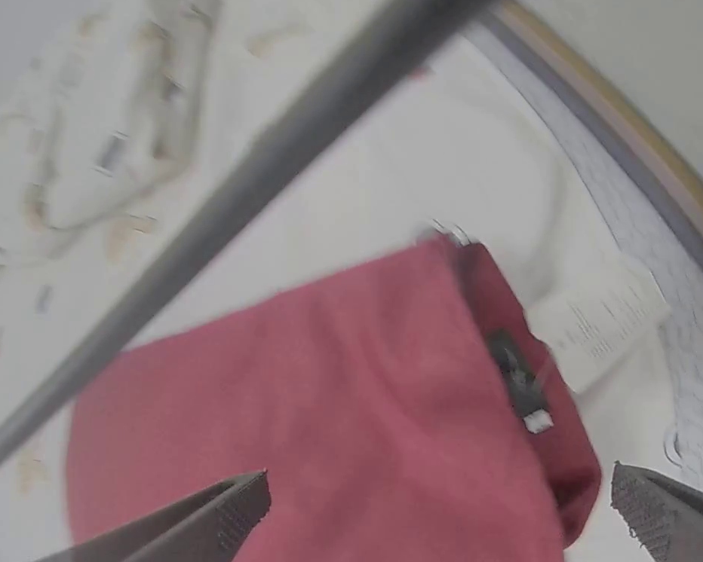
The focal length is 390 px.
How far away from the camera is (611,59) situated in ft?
0.642

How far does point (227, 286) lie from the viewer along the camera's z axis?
1.019 feet

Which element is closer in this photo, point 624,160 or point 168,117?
point 624,160

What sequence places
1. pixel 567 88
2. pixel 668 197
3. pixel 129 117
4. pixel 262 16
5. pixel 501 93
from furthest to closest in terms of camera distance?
pixel 262 16
pixel 129 117
pixel 501 93
pixel 567 88
pixel 668 197

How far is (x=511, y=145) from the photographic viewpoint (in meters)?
0.263

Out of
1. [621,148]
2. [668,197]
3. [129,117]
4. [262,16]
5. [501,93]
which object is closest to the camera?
[668,197]

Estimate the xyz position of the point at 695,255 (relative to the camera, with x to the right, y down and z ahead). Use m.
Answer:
(0.211, -0.017, 0.183)

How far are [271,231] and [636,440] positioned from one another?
0.290 meters

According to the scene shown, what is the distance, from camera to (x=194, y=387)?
212 millimetres

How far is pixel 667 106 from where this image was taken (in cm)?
16.6

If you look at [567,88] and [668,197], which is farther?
[567,88]

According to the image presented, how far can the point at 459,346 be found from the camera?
0.141 m

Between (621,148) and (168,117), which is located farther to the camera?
(168,117)

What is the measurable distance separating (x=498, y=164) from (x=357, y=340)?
6.88 inches

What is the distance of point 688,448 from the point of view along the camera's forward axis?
153 mm

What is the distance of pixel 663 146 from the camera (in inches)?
7.26

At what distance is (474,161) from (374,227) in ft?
0.289

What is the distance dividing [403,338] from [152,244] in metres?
0.303

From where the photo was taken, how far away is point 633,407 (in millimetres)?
173

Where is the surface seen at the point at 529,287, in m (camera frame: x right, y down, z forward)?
(0.107, 0.004, 0.220)

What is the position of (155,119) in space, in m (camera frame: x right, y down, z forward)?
(-0.206, -0.162, 0.377)

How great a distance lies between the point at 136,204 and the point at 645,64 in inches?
18.12

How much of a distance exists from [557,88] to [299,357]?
0.886 feet
